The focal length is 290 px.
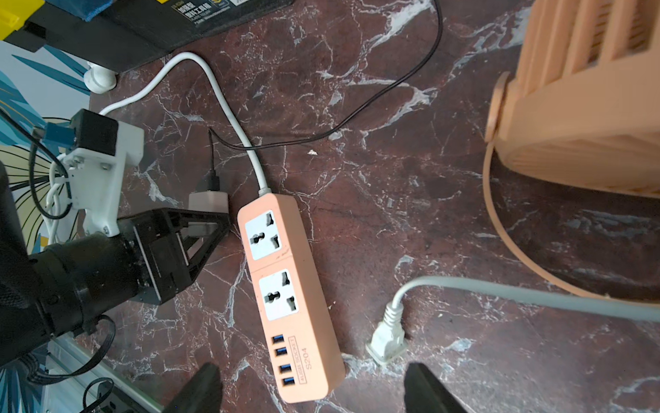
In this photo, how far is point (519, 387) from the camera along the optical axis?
0.614 feet

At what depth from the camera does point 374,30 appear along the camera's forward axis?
0.817ft

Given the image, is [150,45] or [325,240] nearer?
[325,240]

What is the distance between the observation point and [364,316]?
0.772 ft

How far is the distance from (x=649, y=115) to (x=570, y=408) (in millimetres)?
178

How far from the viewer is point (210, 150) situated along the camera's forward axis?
1.088ft

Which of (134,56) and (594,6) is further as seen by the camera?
(134,56)

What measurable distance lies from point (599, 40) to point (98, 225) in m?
0.292

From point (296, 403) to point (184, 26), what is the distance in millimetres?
383

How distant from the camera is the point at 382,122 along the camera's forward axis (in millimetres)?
240

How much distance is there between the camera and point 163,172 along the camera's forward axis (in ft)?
1.217

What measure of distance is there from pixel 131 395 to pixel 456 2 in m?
0.543

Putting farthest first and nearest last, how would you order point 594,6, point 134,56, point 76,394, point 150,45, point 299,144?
point 76,394
point 134,56
point 150,45
point 299,144
point 594,6

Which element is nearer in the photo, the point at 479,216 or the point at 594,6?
the point at 594,6

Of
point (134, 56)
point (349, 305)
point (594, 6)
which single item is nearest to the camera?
point (594, 6)

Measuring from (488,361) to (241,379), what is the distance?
0.228 meters

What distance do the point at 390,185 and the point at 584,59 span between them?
147mm

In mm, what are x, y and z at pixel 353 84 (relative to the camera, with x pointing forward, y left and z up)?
(254, -19, 98)

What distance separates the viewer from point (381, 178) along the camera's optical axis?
0.779ft

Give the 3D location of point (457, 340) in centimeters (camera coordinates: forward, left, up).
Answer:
(20.5, -8.8, -8.7)

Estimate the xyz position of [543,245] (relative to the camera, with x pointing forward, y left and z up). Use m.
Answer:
(0.188, -0.132, -0.023)

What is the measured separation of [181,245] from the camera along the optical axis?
9.02 inches

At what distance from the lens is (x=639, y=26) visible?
8.2 cm
